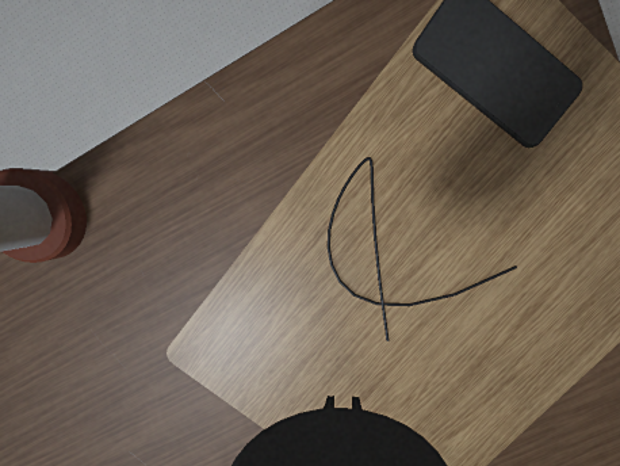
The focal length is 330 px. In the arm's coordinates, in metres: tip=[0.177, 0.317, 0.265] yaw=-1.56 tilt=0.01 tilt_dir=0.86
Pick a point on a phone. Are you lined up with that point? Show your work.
Phone: pixel (497, 68)
Where the gripper would land: (347, 296)
Offset right in the picture ≈ 0.126 m
Offset up in the picture ≈ 0.216 m
Picture right, in the arm's axes = (cos(yaw), sin(yaw)) = (cos(-1.56), sin(-1.56)) = (0.011, -1.000)
Picture up, in the arm's axes = (-sin(yaw), cos(yaw)) = (1.000, 0.011)
Move = offset right × picture right + offset up × picture up = 0.126 × (0.011, -1.000) + 0.216 × (1.000, 0.011) = (0.217, -0.124) m
Goal = tip + move = (0.177, 0.317) + (0.217, -0.124) = (0.394, 0.193) m
Distance to move = √(0.217² + (-0.124)²) = 0.250 m
Lined up (within 0.02 m)? 0.250 ≥ 0.02, so no
